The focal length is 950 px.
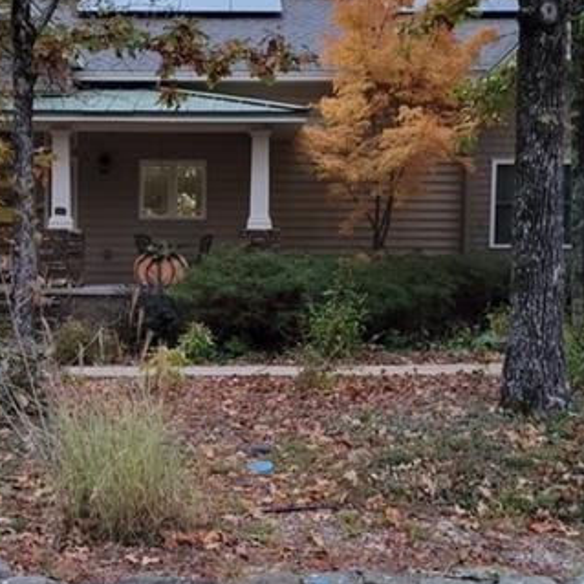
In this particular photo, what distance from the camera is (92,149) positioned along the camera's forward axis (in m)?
14.8

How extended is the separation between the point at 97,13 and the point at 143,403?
3.95 metres

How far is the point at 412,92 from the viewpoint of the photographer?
1290 centimetres

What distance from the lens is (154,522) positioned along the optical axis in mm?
4203

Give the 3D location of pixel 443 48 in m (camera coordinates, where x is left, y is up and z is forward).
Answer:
(-1.94, 3.15, 12.82)

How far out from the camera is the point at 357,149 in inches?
512

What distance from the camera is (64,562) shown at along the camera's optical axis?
12.7 feet

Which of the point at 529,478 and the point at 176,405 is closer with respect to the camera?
the point at 529,478

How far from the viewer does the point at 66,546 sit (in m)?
4.08

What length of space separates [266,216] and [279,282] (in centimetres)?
304

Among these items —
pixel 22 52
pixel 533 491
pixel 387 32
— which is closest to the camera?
pixel 533 491

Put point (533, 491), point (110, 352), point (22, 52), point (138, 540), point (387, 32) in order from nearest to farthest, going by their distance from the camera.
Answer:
1. point (138, 540)
2. point (533, 491)
3. point (22, 52)
4. point (110, 352)
5. point (387, 32)

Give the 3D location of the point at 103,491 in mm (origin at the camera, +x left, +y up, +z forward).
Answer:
(846, -897, 4144)

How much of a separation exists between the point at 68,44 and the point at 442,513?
4289 mm

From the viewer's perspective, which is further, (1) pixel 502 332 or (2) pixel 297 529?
(1) pixel 502 332

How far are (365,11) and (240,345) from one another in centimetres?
497

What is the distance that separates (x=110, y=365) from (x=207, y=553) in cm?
587

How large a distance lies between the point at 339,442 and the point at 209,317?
495 centimetres

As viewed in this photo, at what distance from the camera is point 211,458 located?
5.60 metres

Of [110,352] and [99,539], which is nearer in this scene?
[99,539]

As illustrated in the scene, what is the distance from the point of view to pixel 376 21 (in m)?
12.9

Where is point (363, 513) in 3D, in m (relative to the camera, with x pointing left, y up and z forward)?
(-0.35, -1.11, 4.75)

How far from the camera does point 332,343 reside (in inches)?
383
